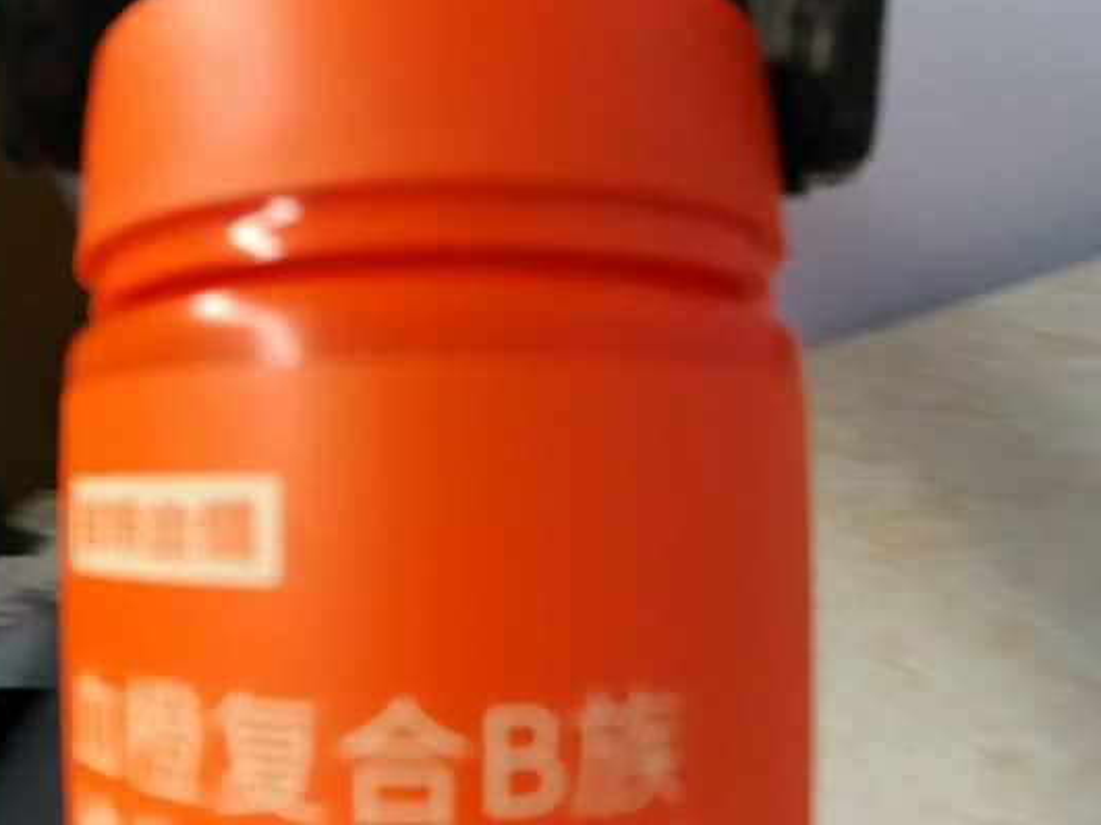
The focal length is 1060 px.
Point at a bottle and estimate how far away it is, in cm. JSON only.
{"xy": [434, 452], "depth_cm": 4.9}
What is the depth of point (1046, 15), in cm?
67.5
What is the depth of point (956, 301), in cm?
75.9
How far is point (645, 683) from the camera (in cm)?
4.8
